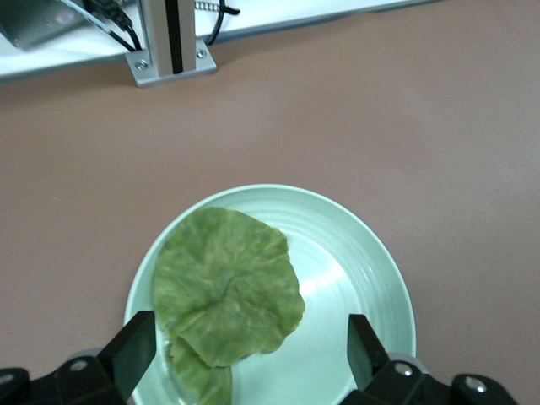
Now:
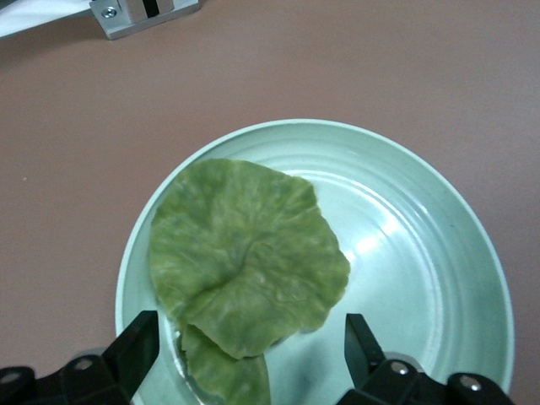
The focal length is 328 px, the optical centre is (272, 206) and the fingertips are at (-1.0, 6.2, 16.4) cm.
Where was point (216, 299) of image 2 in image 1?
[201, 320]
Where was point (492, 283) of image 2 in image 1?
[406, 331]
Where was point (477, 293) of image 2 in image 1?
[396, 338]
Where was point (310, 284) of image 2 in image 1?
[273, 316]
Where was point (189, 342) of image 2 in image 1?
[177, 350]
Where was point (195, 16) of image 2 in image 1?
[211, 78]
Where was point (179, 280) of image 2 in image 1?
[174, 301]
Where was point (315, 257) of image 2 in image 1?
[280, 296]
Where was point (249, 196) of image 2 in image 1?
[236, 239]
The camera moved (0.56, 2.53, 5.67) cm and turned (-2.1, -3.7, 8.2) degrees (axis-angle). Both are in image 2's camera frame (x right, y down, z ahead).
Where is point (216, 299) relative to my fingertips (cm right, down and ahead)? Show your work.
Same point in image 1: (201, 320)
Lens distortion: small
With the camera's turn undone = (201, 320) rotated by (2.1, 3.7, -8.2) degrees = (239, 313)
Disparity in x = 239 − 216 = 23 px
Pixels from centre = 239 − 272 = -33 px
Depth = (focal length × move right − pixels from centre × move ahead) ÷ disparity = (328 × 0.56 − (-33) × 5.67) ÷ 23 = (183.68 − (-187.11)) ÷ 23 = 370.79 ÷ 23 = 16.1 cm
Right of the camera = (x − centre x) × depth ÷ focal length = (216 − 272) × 16.1 ÷ 328 = -2.7 cm
Down from the camera = (y − centre y) × depth ÷ focal length = (299 − 206) × 16.1 ÷ 328 = 4.6 cm
From the fingertips = (right, down, depth) − fingertips = (-2.7, 4.6, 16.1) − (-1.0, 6.2, 16.4) = (-1.7, -1.6, -0.3) cm
Between the fingers? maybe
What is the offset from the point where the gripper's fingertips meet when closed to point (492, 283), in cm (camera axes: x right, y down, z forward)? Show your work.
Same point in image 1: (406, 331)
Lens distortion: small
With the camera's turn undone = (406, 331) rotated by (2.1, 3.7, -8.2) degrees = (446, 299)
Disparity in x = 446 − 492 = -46 px
Pixels from centre = 446 − 272 = 174 px
Depth = (focal length × move right − pixels from centre × move ahead) ÷ disparity = (328 × 0.56 − 174 × 5.67) ÷ (-46) = (183.68 − 986.58) ÷ (-46) = -802.9 ÷ (-46) = 17.5 cm
Right of the camera ≈ 11.9 cm
Down from the camera ≈ 4.2 cm
From the fingertips = (right, down, depth) − fingertips = (11.9, 4.2, 17.5) − (-1.0, 6.2, 16.4) = (12.9, -2.0, 1.1) cm
Between the fingers? no
